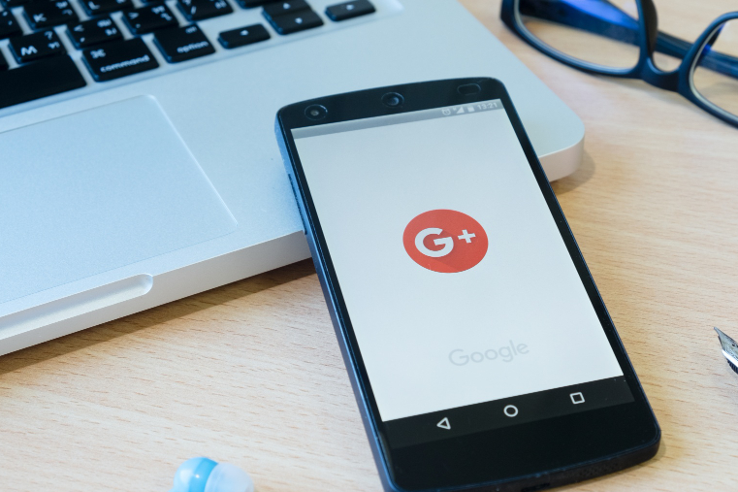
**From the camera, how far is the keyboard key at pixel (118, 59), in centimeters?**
About 32.8 cm

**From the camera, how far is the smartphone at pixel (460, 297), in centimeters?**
About 26.8 cm

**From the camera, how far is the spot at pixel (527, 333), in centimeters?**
About 26.4 cm

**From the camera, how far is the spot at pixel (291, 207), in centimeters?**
About 29.0 cm

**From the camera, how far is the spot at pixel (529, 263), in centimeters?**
About 27.7 cm

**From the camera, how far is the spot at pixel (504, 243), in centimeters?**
About 28.0 cm

